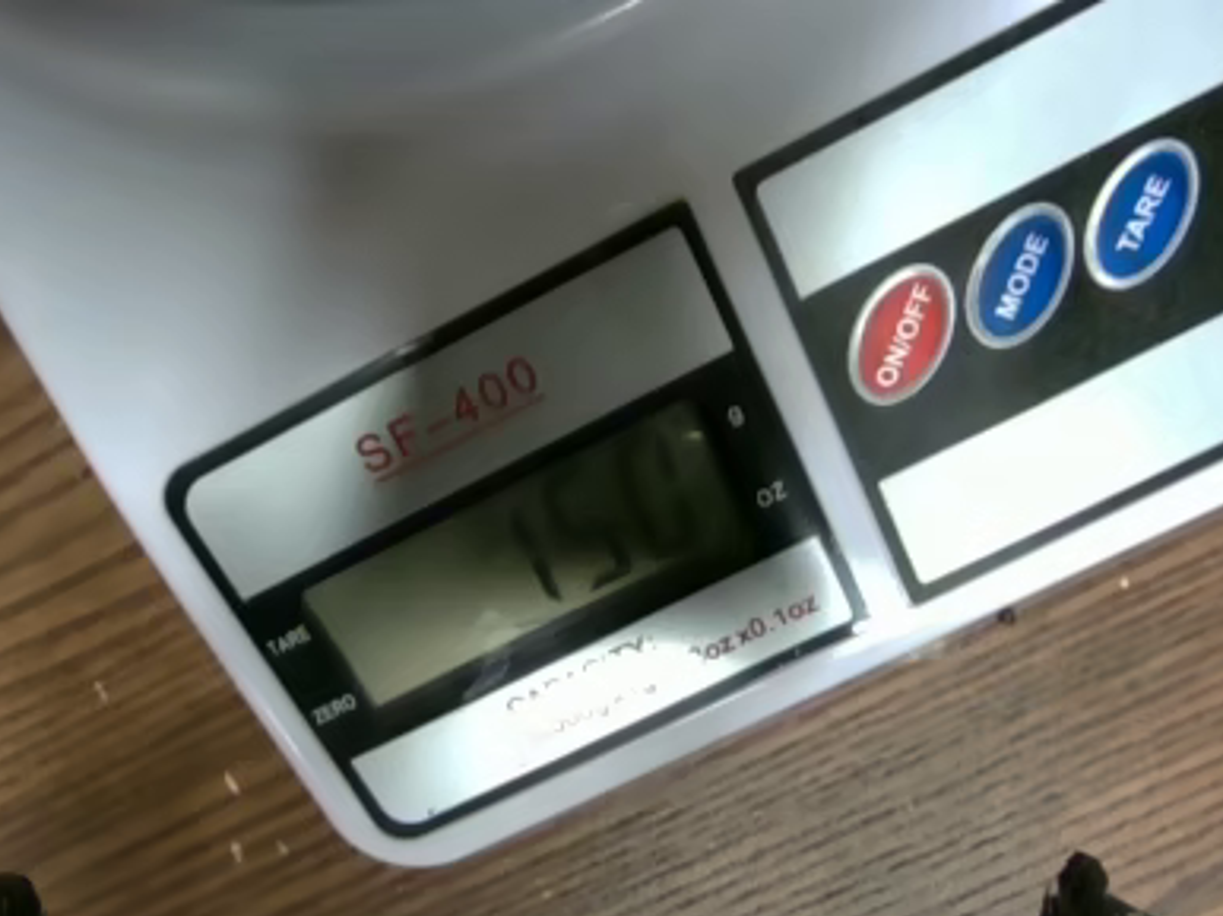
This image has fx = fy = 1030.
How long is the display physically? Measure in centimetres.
5.1 centimeters
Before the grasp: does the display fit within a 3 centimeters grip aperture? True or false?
True
